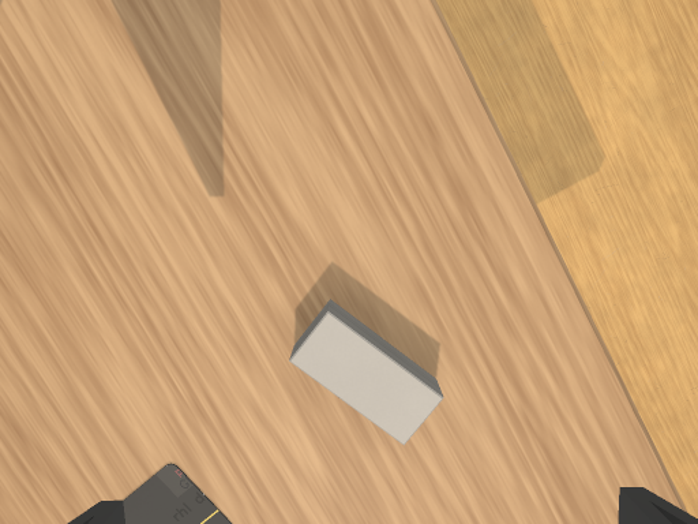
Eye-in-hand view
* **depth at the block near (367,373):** 184 millimetres.
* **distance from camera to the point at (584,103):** 788 millimetres.
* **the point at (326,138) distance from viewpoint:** 191 millimetres.
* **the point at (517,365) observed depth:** 203 millimetres.
